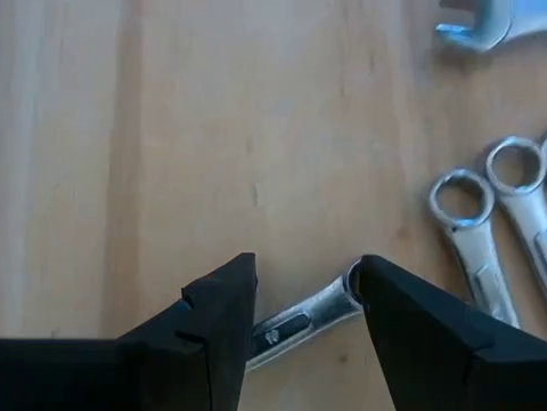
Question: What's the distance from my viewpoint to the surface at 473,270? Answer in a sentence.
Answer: The surface at 473,270 sits 4.1 inches from the camera.

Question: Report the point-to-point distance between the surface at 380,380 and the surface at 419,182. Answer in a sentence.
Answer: The distance of the surface at 380,380 from the surface at 419,182 is about 2.4 inches.

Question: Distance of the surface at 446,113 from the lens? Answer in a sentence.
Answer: The surface at 446,113 is at a depth of 4.6 inches.

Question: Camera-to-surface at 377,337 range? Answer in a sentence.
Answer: From where the picture was taken, the surface at 377,337 is about 3.5 inches away.

